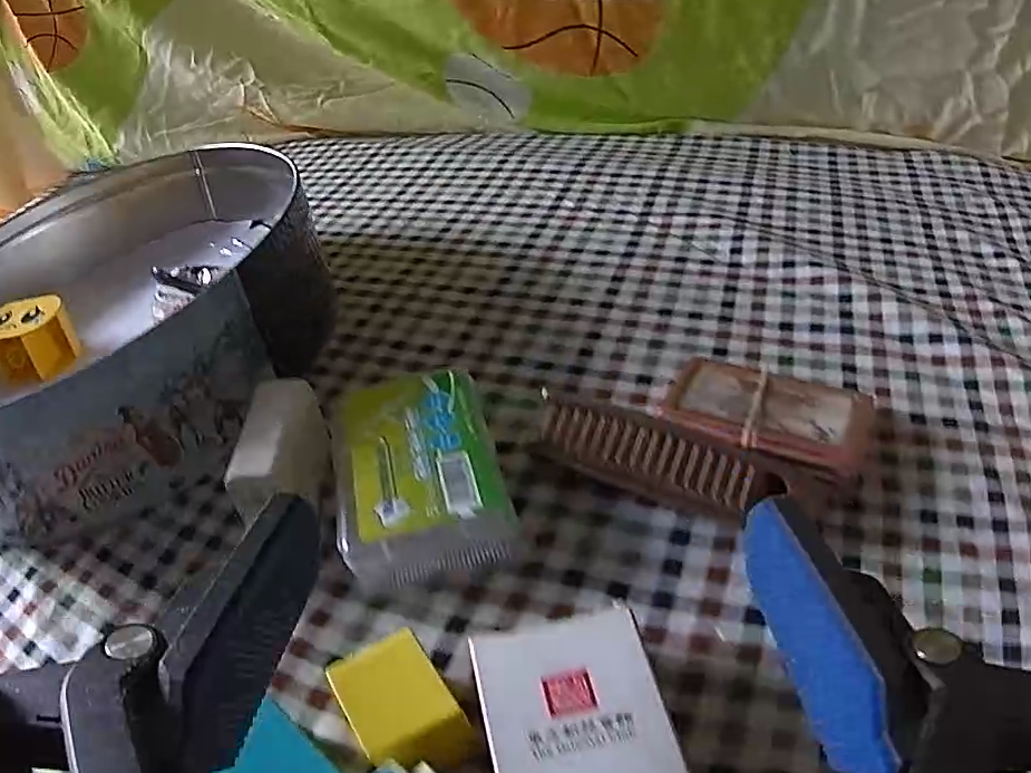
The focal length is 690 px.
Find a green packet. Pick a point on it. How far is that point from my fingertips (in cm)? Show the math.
Where the fingertips would meet: at (535, 509), depth ~ 12.9 cm
Green packet: at (425, 506), depth ~ 19.2 cm
Ahead = object depth - fingertip depth = 19.2 - 12.9 = 6.3 cm
Right of the fingertips ~ -3.1 cm
Down from the fingertips ~ 1.7 cm
Straight-line distance = sqrt(ahead**2 + right**2 + down**2) = sqrt(6.3**2 + (-3.1)**2 + 1.7**2) = 7.2 cm
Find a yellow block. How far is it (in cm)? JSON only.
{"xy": [400, 707], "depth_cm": 13.7}
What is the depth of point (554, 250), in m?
0.365
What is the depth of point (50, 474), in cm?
20.1
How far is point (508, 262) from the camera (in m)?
0.357
